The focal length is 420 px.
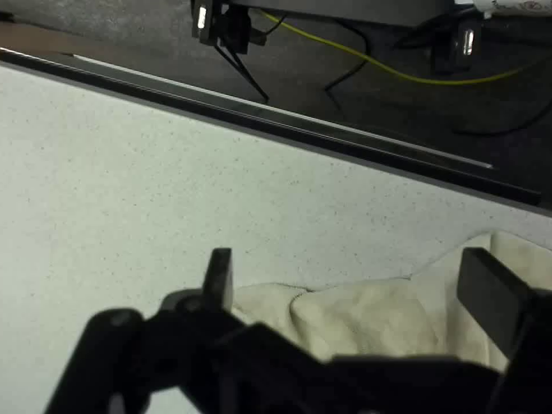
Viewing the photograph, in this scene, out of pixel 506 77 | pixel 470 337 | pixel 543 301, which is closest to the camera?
pixel 543 301

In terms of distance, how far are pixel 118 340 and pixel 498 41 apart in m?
1.20

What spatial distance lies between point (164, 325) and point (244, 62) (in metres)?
1.20

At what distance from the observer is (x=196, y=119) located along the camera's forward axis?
388 mm

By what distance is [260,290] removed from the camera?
422 mm

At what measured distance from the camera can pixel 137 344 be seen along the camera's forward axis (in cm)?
10.1

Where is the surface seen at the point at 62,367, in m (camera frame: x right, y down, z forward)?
(-0.268, 0.201, 0.521)

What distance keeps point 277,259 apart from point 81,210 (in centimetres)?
21.6

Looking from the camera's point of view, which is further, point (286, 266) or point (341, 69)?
point (341, 69)

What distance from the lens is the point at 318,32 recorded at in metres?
1.16

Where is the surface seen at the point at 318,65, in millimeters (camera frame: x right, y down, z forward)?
(118, -393, 1175)

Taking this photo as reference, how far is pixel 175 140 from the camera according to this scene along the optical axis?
1.298ft

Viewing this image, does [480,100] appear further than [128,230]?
Yes

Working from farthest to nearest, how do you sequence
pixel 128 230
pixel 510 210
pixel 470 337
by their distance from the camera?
1. pixel 128 230
2. pixel 470 337
3. pixel 510 210

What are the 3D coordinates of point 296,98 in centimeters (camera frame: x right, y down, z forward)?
(5.9, -31.2, 121.6)

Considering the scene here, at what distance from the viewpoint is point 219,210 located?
16.07 inches

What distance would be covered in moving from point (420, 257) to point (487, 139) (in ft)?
2.93

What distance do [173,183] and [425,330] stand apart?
27.8 cm

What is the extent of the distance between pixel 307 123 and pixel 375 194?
107 millimetres

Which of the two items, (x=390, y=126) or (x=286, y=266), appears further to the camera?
(x=390, y=126)

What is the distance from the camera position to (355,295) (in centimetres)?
40.2

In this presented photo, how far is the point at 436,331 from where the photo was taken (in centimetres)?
39.9

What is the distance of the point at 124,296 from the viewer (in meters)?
0.47
